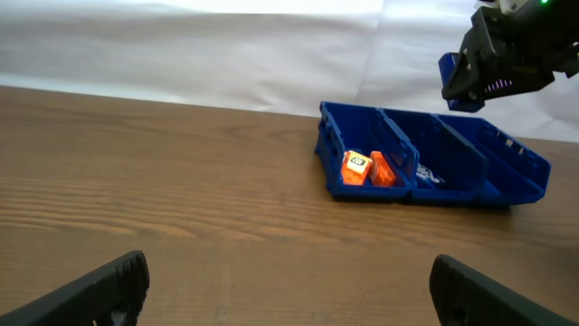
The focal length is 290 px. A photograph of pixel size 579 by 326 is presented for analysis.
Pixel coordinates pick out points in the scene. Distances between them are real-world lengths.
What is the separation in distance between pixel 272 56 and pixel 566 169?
2.011 ft

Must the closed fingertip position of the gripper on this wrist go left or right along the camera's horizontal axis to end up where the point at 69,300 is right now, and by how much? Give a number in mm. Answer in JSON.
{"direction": "left", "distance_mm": 50}

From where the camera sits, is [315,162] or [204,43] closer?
[315,162]

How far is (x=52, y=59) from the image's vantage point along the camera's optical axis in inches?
21.18

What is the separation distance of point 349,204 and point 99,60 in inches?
20.45

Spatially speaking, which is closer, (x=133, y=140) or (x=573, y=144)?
(x=133, y=140)

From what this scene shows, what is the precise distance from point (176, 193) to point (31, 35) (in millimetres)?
437

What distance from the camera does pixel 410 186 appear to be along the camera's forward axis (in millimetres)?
372

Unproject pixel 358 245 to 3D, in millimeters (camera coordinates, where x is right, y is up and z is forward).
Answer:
(85, -93, 331)

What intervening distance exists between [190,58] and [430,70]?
463 millimetres

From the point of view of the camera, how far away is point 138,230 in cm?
31.0

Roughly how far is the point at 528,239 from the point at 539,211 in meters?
0.089

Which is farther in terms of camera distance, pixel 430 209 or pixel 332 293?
pixel 430 209

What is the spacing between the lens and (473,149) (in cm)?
39.5

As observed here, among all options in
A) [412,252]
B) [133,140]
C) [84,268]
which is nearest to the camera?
[84,268]

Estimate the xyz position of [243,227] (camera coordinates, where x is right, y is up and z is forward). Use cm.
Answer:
(-4.5, -7.2, 33.3)

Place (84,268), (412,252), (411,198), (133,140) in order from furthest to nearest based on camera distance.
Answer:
(133,140)
(411,198)
(412,252)
(84,268)

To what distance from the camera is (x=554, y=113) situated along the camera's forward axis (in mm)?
648

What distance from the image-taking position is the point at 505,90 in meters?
0.308

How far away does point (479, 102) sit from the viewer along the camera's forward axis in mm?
347

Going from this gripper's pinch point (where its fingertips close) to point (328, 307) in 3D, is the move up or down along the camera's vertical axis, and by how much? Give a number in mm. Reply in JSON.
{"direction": "down", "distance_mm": 94}

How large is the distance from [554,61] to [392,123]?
0.612 feet

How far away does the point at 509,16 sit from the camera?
28.7 centimetres

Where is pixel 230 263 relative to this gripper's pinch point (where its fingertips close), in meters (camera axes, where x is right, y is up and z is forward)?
(-0.053, -0.062, 0.194)

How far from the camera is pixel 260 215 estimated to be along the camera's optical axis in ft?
1.154

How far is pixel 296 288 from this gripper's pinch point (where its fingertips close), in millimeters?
198

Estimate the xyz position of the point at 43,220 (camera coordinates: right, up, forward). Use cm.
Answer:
(-25.0, -5.9, 30.3)
